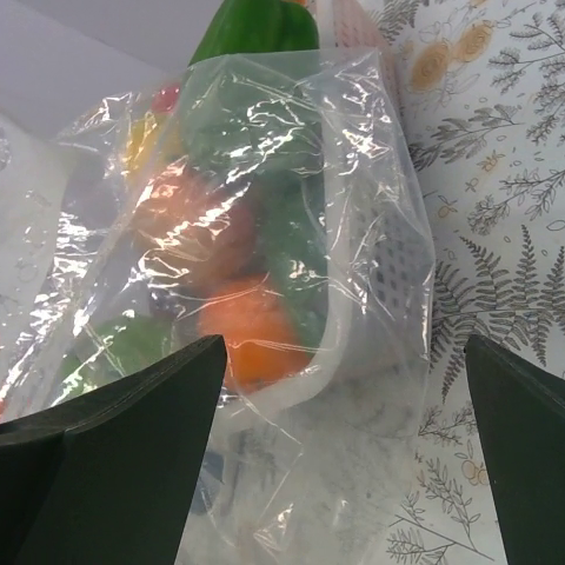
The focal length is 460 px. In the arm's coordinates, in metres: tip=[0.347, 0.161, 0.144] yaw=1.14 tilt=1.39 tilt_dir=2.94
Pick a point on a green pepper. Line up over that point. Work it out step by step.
Green pepper: pixel (246, 26)
Spot straight below the gripper: (553, 393)
Offset right in the image ≈ -0.037 m
Offset up in the image ≈ 0.162 m
Image right, in the arm's axes = (cos(yaw), sin(yaw)) = (cos(1.14), sin(1.14)) = (0.418, 0.909)
Image up, in the arm's axes = (-sin(yaw), cos(yaw)) = (-0.909, 0.418)
Move = offset right * image right + offset up * image up = -0.037 * (0.418, 0.909) + 0.162 * (-0.909, 0.418) = (-0.163, 0.034) m
New position = tip + move = (0.347, 0.161) + (-0.163, 0.034) = (0.184, 0.195) m
Length of the move = sqrt((-0.163)^2 + 0.034^2) = 0.167 m
Lined up before moving (within 0.02 m)? 0.167 >= 0.02, so no
